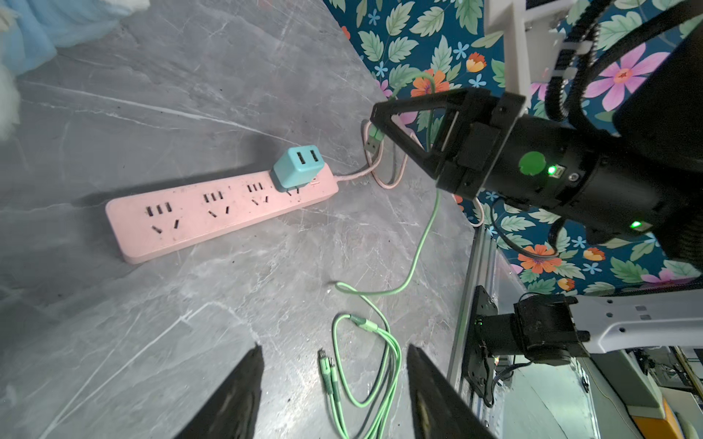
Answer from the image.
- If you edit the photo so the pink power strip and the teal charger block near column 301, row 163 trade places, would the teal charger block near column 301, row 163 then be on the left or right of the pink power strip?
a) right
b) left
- b) left
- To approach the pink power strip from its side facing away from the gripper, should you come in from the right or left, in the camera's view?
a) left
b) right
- a) left
